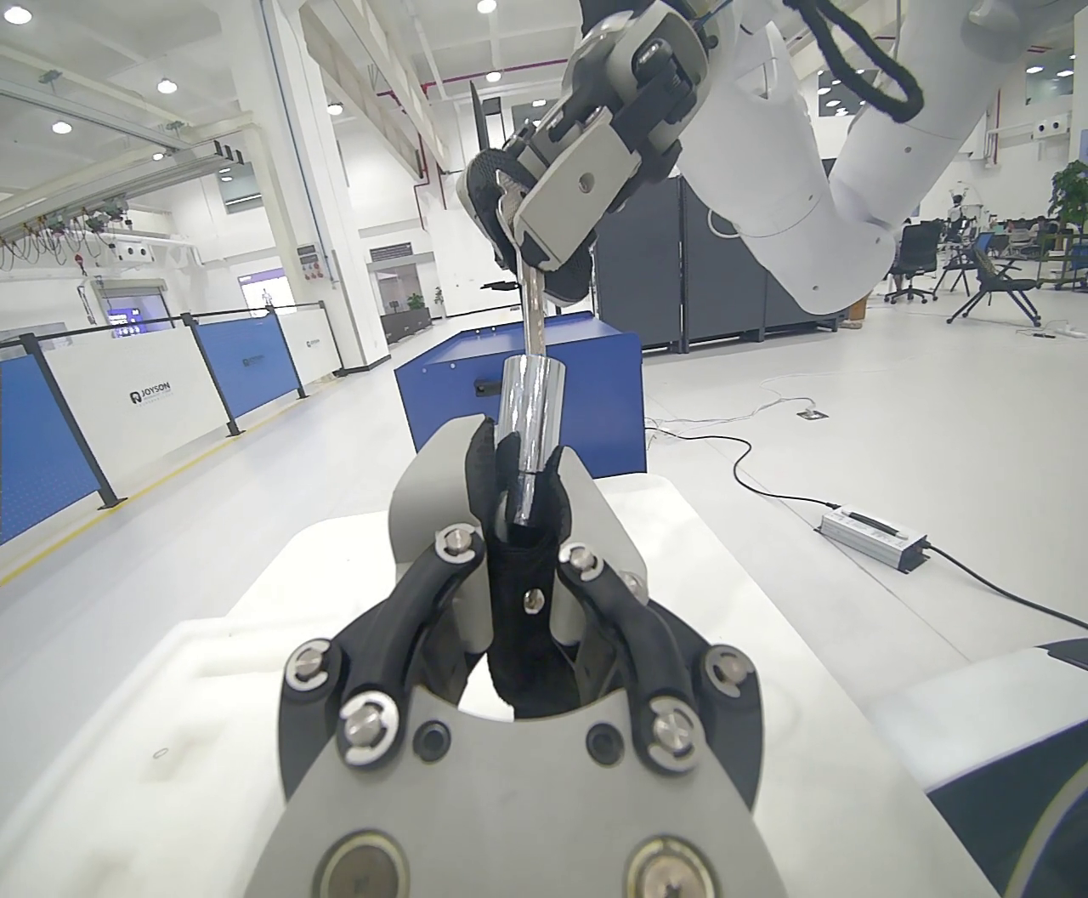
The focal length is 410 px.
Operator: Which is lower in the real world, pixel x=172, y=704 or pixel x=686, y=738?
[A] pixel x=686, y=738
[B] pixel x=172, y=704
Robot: [B] pixel x=172, y=704
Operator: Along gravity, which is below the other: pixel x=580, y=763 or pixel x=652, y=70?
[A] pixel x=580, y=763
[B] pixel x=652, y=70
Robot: [A] pixel x=580, y=763
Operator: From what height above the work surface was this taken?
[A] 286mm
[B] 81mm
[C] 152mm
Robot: [A] 286mm
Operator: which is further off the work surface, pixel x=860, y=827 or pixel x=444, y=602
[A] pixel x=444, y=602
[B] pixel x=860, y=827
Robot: [A] pixel x=444, y=602
